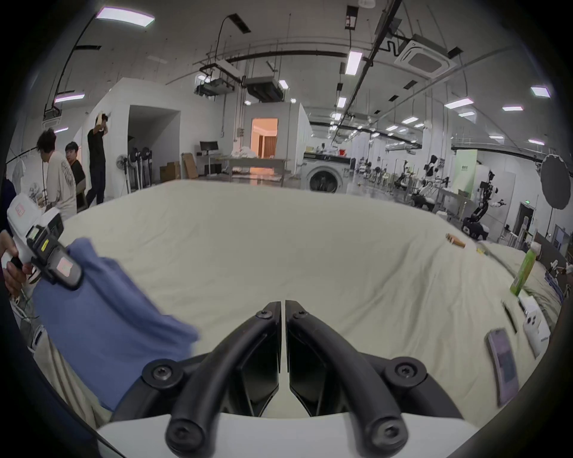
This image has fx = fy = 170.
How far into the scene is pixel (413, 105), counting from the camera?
4.908 meters
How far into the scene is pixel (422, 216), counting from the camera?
0.765 meters
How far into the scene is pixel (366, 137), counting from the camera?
6.709 meters
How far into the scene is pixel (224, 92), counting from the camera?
4.932 meters
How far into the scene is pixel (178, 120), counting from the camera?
3.987 meters
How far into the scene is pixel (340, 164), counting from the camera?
1.884 meters
